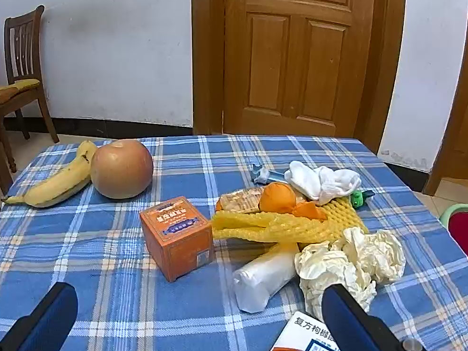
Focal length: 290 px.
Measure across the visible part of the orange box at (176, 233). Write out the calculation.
True size ~ 6.1 cm
Opposite edges: (161, 203), (195, 268)
Size in pixels = sqrt((195 - 161)**2 + (268 - 203)**2) = 73 px
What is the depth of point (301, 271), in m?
0.199
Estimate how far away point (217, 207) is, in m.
0.305
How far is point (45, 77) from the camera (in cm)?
159.9
